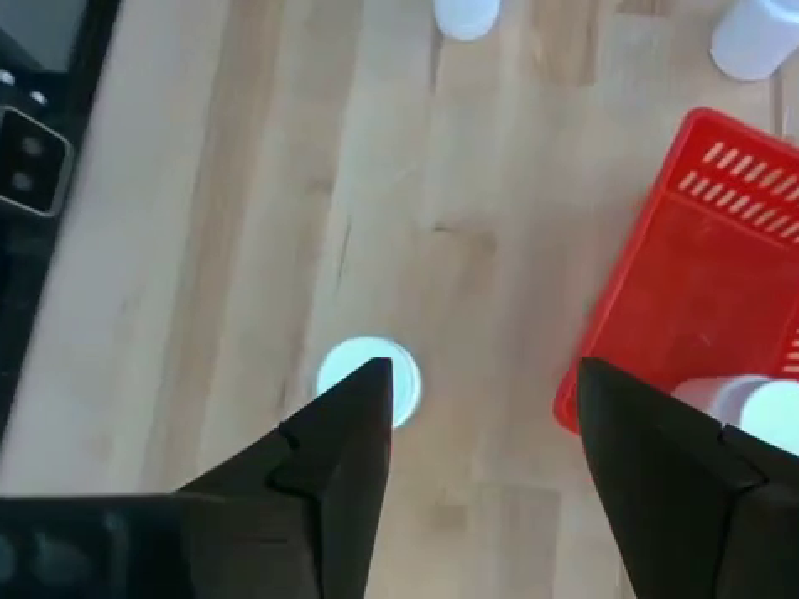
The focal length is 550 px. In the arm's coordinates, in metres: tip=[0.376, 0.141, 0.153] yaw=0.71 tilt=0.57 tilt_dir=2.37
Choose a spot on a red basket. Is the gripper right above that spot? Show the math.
Red basket: at (767, 272)
Spot straight below the gripper: (488, 400)
Offset right in the picture ≈ 0.145 m
Offset up in the picture ≈ 0.064 m
Picture right, in the arm's axes = (cos(yaw), sin(yaw)) = (cos(0.71), sin(0.71)) = (0.758, 0.652)
Picture up, in the arm's axes = (-sin(yaw), cos(yaw)) = (-0.652, 0.758)
Move = offset right × picture right + offset up × picture up = 0.145 × (0.758, 0.652) + 0.064 × (-0.652, 0.758) = (0.068, 0.143) m
Goal = tip + move = (0.376, 0.141) + (0.068, 0.143) = (0.444, 0.284) m
Distance to move = √(0.068² + 0.143²) = 0.158 m
Lined up (within 0.02 m)? 0.158 ≥ 0.02, so no
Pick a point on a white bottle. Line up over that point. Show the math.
White bottle: at (767, 26)
Spot straight below the gripper: (488, 400)
Offset right in the picture ≈ 0.138 m
Offset up in the picture ≈ 0.178 m
Picture right, in the arm's axes = (cos(yaw), sin(yaw)) = (cos(0.71), sin(0.71)) = (0.758, 0.652)
Picture up, in the arm's axes = (-sin(yaw), cos(yaw)) = (-0.652, 0.758)
Move = offset right × picture right + offset up × picture up = 0.138 × (0.758, 0.652) + 0.178 × (-0.652, 0.758) = (-0.011, 0.225) m
Goal = tip + move = (0.376, 0.141) + (-0.011, 0.225) = (0.365, 0.366) m
Distance to move = √((-0.011)² + 0.225²) = 0.225 m
Lined up before the move (within 0.02 m)? 0.225 ≥ 0.02, so no
